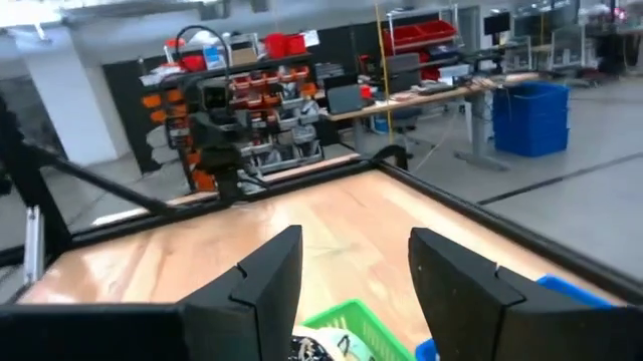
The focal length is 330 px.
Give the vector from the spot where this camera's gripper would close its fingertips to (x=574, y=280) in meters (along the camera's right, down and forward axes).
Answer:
(0.262, 0.088, 0.241)

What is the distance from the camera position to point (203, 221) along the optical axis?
0.709 meters

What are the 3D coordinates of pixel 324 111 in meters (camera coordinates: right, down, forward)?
(0.006, -0.519, 2.395)

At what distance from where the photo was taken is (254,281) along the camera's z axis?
0.221 feet

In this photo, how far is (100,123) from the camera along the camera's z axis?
15.077 feet

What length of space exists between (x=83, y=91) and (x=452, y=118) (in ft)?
17.287

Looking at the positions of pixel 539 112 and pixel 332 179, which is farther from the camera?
pixel 539 112

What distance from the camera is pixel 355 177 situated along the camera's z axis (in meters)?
0.794

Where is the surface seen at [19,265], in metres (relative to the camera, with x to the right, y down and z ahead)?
(-0.612, 0.167, 0.651)

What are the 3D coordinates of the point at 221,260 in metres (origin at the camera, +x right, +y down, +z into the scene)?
(-0.167, 0.128, 0.533)

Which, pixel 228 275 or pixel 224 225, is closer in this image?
pixel 228 275

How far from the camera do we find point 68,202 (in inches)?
141.15

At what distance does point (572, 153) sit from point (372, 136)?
2087mm

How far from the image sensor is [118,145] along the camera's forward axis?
15.448 feet

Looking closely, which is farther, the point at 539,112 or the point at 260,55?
the point at 539,112

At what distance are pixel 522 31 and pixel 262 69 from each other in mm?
4648

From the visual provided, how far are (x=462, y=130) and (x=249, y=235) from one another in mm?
4106

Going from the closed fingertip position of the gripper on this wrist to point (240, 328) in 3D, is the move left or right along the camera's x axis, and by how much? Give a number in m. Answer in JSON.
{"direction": "left", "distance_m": 0.024}

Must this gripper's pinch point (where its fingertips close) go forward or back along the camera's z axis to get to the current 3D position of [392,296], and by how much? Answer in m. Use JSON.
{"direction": "forward", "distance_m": 0.273}

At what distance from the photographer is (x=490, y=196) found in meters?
2.432

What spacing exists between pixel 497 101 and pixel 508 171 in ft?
2.367

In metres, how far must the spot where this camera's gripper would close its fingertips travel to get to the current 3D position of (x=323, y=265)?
0.373

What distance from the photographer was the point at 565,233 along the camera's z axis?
1832 mm

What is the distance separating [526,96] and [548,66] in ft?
9.276

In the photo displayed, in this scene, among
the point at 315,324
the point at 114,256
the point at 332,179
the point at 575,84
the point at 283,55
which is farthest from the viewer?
the point at 575,84

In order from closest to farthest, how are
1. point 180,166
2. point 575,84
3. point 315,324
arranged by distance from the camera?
point 315,324 < point 180,166 < point 575,84

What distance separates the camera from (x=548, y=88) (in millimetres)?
2823
